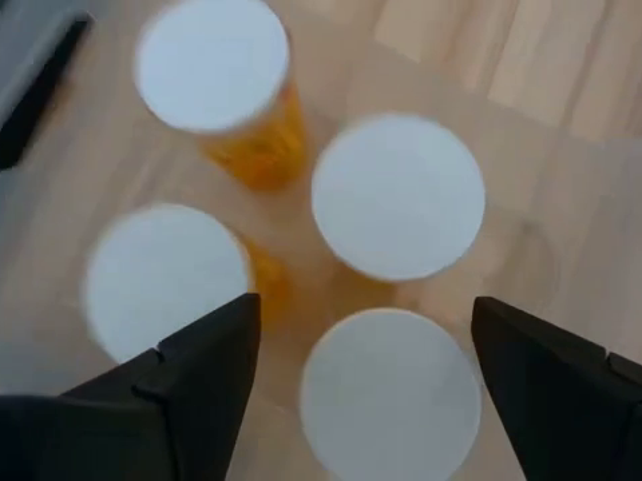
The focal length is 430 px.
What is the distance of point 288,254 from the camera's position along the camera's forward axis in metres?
0.19

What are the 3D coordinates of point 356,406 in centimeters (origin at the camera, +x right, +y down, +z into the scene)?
(0.9, 4.4, 11.3)

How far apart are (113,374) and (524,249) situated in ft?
0.56

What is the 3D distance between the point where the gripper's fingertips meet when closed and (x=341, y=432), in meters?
0.03

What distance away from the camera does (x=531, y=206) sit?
0.19 m

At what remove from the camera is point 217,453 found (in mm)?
79

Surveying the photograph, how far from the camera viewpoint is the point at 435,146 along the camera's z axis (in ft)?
0.40

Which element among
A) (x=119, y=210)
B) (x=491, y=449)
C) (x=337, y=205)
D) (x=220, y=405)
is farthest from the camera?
(x=119, y=210)

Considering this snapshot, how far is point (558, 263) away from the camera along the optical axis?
0.18 m

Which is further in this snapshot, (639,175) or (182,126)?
(639,175)

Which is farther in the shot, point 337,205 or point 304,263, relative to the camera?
point 304,263

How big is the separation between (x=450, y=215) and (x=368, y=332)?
0.128 feet

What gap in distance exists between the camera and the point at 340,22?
0.20 metres

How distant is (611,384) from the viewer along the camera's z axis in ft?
0.20

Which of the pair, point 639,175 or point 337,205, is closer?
point 337,205

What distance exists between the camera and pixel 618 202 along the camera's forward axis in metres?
0.18

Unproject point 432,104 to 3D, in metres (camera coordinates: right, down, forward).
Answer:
(0.051, -0.061, 0.194)

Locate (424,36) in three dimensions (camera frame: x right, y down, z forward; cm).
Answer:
(4.8, -9.4, 19.9)

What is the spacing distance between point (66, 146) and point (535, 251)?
0.722 feet

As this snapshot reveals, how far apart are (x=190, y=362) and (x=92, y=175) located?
0.17 m

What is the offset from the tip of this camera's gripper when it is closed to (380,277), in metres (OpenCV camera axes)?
(0.002, -0.010, 0.009)

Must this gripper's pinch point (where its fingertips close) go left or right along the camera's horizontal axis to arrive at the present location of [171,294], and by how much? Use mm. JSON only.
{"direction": "left", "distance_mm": 56}

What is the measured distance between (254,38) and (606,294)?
0.569 feet

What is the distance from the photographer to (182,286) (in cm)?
12.3

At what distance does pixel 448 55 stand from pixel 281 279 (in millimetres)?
127

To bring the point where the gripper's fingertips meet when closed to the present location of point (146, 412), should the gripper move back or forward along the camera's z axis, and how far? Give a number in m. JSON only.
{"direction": "back", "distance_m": 0.053}

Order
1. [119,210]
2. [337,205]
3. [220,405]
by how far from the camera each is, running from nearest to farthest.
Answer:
[220,405] < [337,205] < [119,210]
